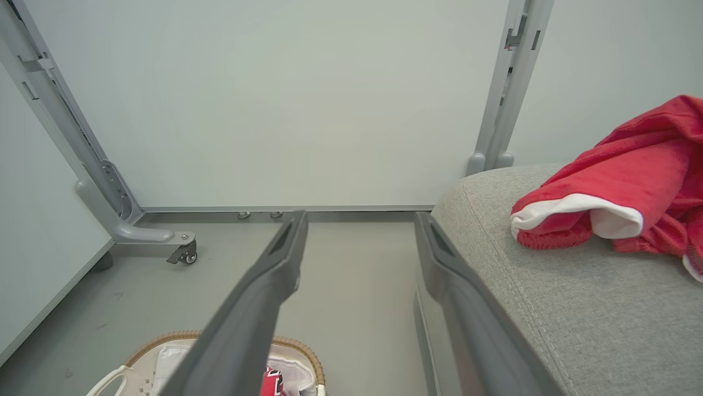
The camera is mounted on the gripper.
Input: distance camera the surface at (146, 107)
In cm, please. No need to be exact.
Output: Approximately 61 centimeters.
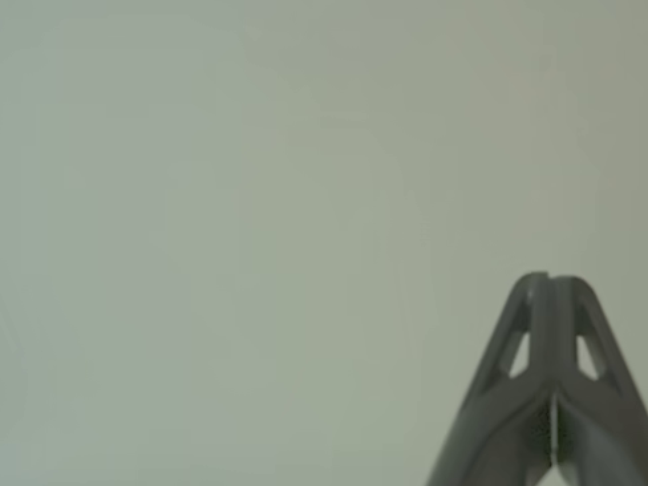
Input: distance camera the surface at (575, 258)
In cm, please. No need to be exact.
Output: Approximately 67 centimeters.
